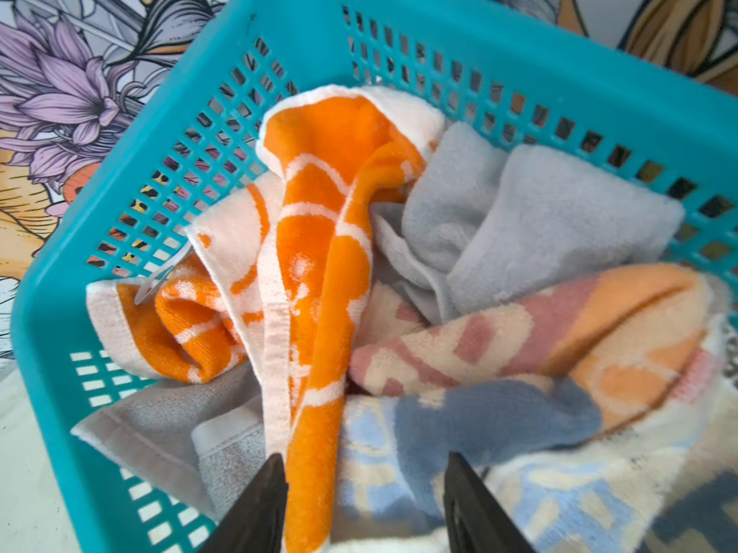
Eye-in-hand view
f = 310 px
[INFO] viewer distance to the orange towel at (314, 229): 18.9 centimetres
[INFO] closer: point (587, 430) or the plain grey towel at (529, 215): Point (587, 430)
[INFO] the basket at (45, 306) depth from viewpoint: 17.5 centimetres
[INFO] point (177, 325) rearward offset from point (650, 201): 7.8 centimetres
